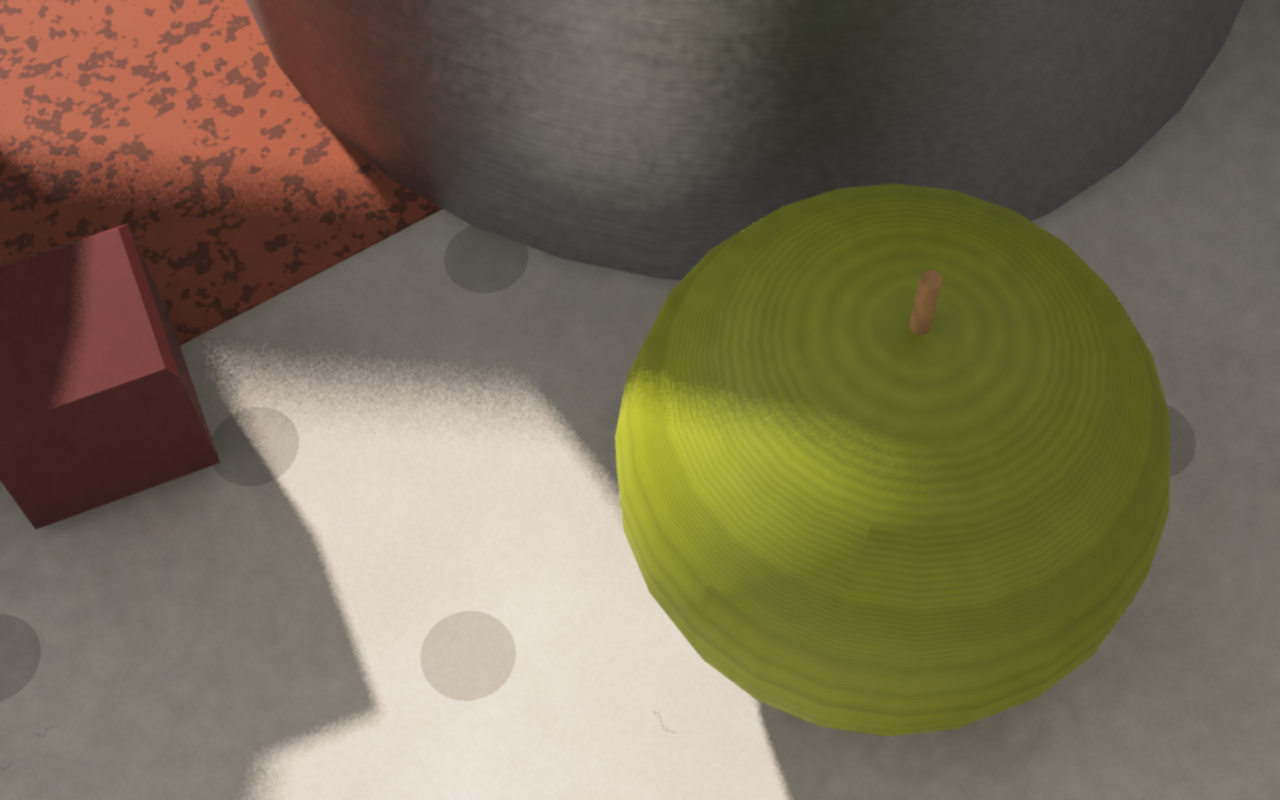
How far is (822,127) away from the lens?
257 mm

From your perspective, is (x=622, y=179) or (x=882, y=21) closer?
(x=882, y=21)

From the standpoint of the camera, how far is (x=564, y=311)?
11.51 inches

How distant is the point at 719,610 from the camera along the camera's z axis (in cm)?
22.0

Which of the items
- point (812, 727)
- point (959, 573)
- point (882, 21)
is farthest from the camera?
point (812, 727)

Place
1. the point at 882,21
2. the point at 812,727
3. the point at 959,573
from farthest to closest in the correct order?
the point at 812,727
the point at 882,21
the point at 959,573

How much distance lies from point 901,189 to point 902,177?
0.04 m

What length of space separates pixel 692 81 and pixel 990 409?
6.9cm

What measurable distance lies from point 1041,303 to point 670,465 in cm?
4.9

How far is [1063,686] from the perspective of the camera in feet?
0.85

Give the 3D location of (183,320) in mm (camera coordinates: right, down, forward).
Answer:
(-74, -13, 291)

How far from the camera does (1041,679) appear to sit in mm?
222

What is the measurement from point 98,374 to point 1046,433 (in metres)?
0.13

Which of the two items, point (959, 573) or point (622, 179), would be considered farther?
point (622, 179)

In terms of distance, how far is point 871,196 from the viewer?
22.9 cm

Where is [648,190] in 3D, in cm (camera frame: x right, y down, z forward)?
(0.1, -3.2, 27.2)

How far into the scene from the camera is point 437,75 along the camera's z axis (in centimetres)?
26.6

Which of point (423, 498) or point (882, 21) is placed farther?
point (423, 498)

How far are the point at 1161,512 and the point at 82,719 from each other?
0.504 feet

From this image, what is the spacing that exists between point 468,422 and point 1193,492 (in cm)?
11.3

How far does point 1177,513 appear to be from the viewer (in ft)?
0.90

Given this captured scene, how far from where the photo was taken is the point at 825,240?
221mm

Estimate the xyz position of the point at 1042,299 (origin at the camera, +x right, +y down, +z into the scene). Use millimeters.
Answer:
(49, -12, 216)
